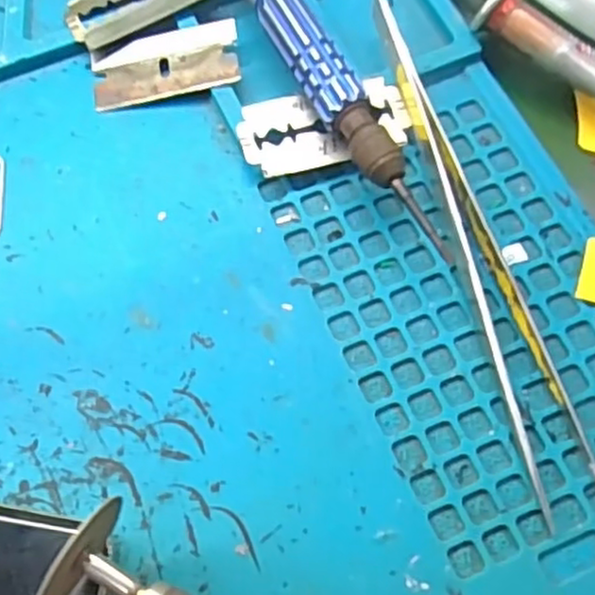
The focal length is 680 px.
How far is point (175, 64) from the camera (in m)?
0.178
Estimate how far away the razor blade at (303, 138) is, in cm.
17.2
